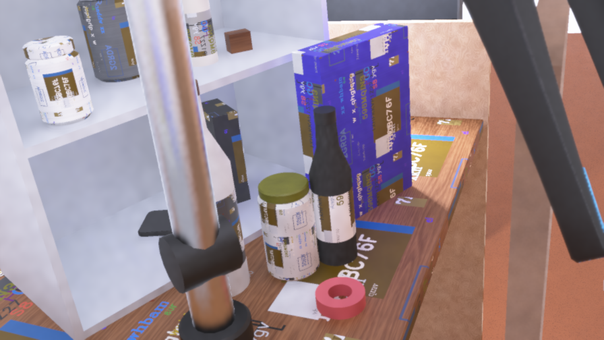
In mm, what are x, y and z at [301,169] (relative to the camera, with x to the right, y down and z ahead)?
(-1, -1, 1155)

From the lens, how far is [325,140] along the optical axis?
2.702ft

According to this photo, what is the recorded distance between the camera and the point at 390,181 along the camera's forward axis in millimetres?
1043

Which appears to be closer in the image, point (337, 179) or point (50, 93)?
point (50, 93)

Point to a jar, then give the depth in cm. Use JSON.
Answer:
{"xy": [58, 80], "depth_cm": 71.7}

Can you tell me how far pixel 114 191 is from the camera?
1.077 m

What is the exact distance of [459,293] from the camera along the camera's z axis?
1555mm

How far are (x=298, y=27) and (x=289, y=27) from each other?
0.076 ft

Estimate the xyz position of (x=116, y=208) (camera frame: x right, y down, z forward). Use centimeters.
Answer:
(-32.8, 6.7, 108.8)

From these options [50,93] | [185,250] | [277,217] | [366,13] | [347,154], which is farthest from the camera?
[366,13]

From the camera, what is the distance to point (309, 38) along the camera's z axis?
3.310 ft

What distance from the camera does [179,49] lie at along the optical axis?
586 millimetres

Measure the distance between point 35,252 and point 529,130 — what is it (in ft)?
2.289

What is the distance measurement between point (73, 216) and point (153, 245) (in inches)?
6.50

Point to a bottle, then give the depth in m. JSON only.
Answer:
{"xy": [332, 193], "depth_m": 0.841}

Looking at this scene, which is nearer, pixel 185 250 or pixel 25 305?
pixel 185 250

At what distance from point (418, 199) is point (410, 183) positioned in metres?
0.048

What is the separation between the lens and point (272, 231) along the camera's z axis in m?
0.834

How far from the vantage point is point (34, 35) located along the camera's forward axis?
0.916 meters
